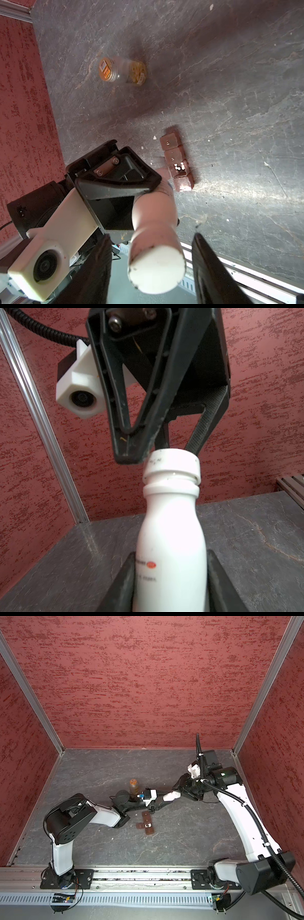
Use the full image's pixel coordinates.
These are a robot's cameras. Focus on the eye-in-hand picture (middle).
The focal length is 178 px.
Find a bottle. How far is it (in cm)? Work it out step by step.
Location: (171, 530)
Endpoints: (138, 533), (203, 533)
Size in the image = 203 − 138 = 65 px
Actual size ≈ 3.0 cm
Depth = focal length × actual size / size in the image = 178 × 3.0 / 65 = 8.2 cm
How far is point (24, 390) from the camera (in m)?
0.575
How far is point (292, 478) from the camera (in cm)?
54.5
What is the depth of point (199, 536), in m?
0.082
